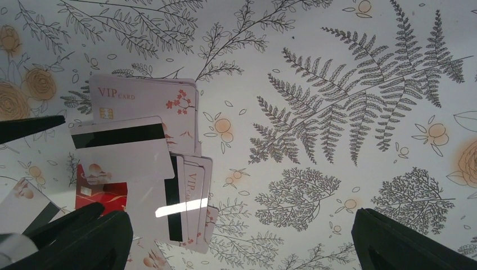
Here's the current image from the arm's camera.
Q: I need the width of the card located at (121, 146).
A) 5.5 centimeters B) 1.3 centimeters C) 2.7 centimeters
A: A
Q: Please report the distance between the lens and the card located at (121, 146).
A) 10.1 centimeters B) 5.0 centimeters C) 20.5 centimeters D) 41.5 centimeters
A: C
